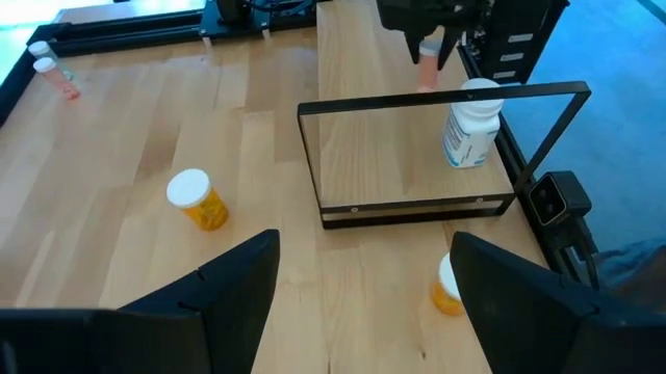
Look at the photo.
The axial distance from the jaws to the printed label near <474, 125> is 21.7 centimeters.
Along its own axes, the gripper should go toward the printed label near <474, 125> by 11.7 centimeters right and 0.6 centimeters up.
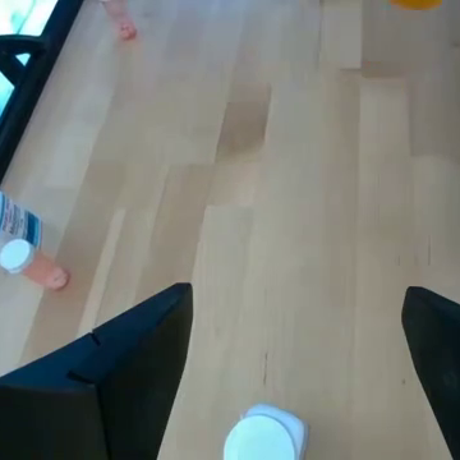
The axial distance from the jaws to the small white bottle near <265, 436> is 7.7 centimeters.
Along its own axes, the gripper should go toward the small white bottle near <265, 436> by 0.9 centimeters left and 12.5 centimeters down.
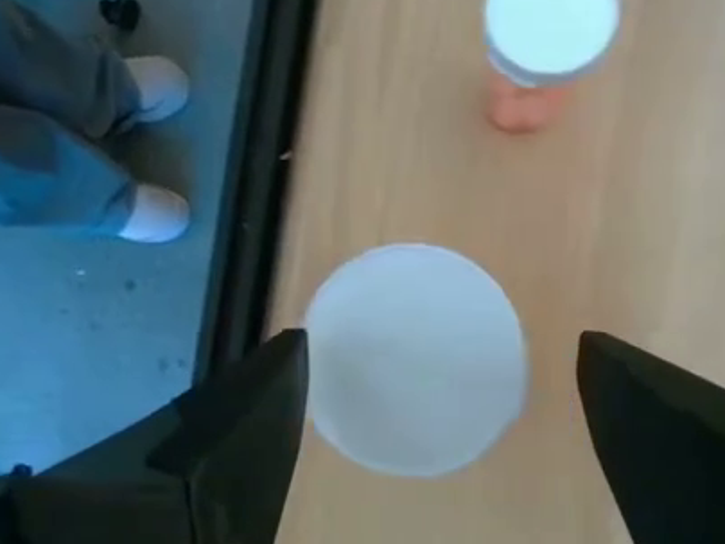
The axial distance from the jaws to the white-capped bottle near <551, 17> is 2.7 centimeters.
Along its own axes, the gripper should go toward the white-capped bottle near <551, 17> by 2.0 centimeters right and 5.9 centimeters up.
